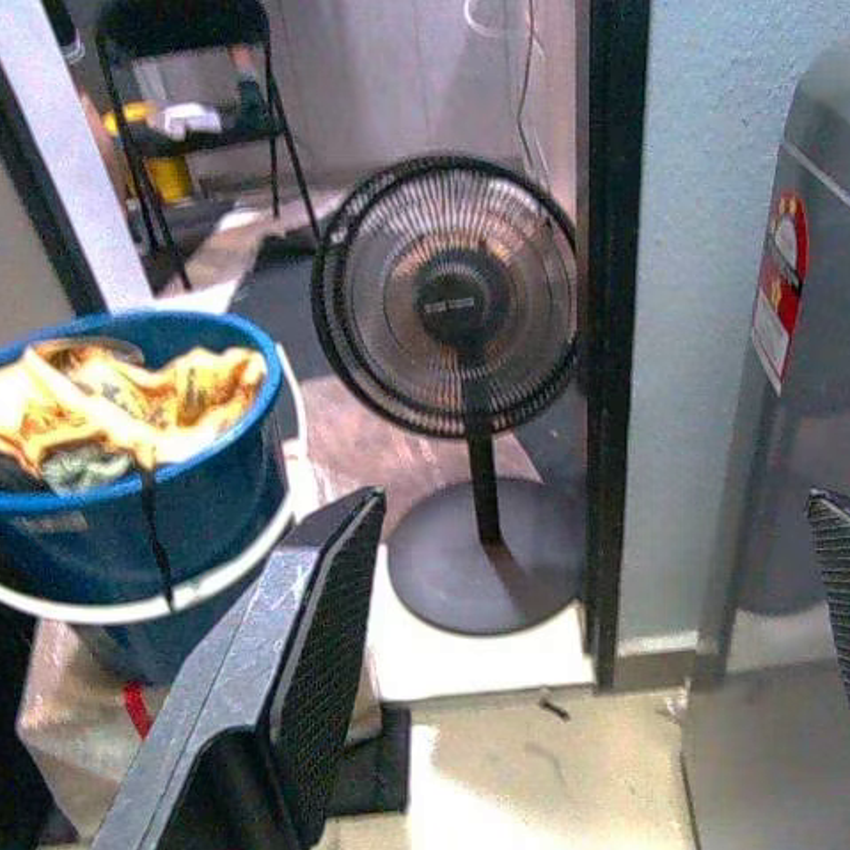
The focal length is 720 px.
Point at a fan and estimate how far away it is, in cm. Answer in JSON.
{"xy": [444, 275], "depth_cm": 80.3}
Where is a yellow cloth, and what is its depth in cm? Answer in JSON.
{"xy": [73, 398], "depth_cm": 65.2}
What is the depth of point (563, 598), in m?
0.992
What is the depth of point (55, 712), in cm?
66.5
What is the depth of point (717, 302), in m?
0.627
